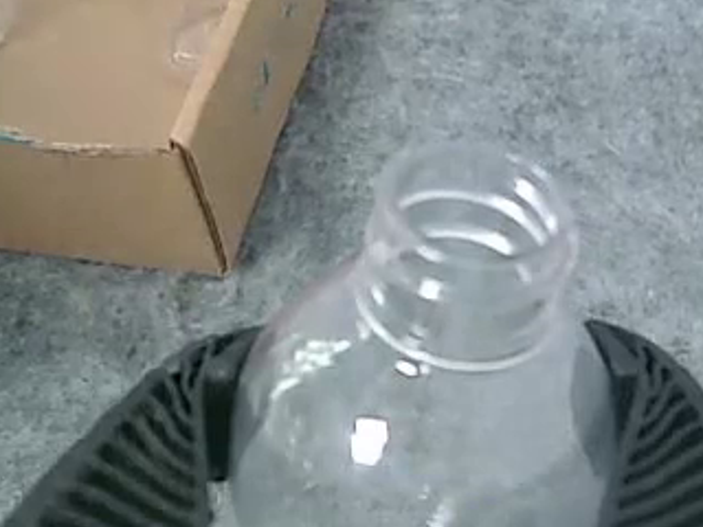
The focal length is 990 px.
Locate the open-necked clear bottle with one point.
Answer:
(427, 376)

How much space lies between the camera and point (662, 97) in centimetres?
29.4

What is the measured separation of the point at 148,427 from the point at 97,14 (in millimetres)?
270

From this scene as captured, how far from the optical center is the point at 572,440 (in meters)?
0.114

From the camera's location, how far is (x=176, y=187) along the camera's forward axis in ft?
0.776

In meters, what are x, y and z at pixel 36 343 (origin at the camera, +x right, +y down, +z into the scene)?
(-0.078, 0.019, 0.264)

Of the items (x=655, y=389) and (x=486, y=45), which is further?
(x=486, y=45)

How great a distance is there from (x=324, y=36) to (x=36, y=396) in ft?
0.479

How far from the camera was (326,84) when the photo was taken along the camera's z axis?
0.316m

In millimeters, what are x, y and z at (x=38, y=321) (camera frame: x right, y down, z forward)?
(-79, 14, 268)

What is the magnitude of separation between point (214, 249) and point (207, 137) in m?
0.034

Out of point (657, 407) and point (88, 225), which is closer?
point (657, 407)

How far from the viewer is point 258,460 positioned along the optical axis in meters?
0.119

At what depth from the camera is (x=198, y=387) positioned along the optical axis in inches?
4.59

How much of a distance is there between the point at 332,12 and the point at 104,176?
0.127 meters

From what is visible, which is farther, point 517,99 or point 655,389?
point 517,99

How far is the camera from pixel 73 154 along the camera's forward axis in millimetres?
234

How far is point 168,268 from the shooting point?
0.897ft
